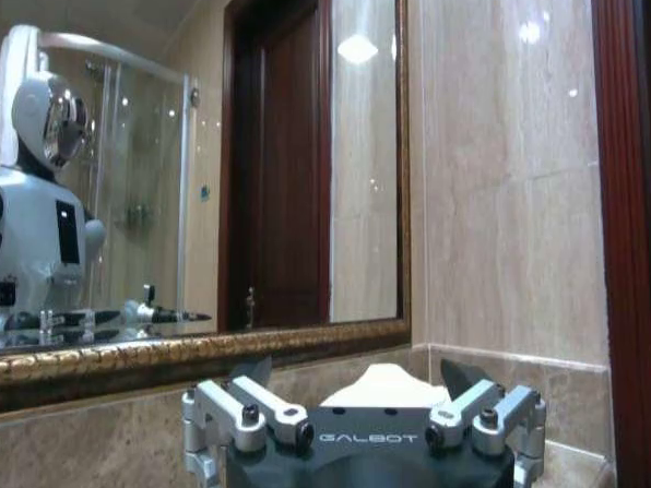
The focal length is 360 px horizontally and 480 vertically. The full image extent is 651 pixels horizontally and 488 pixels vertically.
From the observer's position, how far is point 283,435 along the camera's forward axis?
12.1cm

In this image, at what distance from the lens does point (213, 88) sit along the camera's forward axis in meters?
2.043

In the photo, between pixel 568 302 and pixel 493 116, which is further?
pixel 493 116

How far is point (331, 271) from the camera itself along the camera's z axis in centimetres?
121.4

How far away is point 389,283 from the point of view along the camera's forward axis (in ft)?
3.379

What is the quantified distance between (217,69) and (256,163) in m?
0.520

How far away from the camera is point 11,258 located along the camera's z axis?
35.14 inches

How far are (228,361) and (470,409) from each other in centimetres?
46.4

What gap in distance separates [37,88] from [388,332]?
3.637 feet

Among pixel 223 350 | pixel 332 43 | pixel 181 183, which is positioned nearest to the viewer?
pixel 223 350

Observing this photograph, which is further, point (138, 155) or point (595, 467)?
point (138, 155)

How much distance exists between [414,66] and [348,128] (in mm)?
286

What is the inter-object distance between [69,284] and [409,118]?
96.1cm

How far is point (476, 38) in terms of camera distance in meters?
0.896

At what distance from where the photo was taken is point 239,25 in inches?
75.20

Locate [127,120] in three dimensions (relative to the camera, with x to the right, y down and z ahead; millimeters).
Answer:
(-1205, -563, 2206)

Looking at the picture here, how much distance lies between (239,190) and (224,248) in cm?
23.7

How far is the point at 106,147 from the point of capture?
2197 millimetres

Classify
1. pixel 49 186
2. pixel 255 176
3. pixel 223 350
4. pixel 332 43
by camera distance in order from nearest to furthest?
pixel 223 350
pixel 49 186
pixel 332 43
pixel 255 176

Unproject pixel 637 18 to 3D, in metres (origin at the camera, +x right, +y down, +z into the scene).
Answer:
(0.568, -0.309, 0.631)

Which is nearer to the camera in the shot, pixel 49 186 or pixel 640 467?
pixel 640 467

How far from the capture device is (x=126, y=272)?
8.735ft

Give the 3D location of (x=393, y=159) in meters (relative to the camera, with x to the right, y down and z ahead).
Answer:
(0.203, -0.190, 1.066)
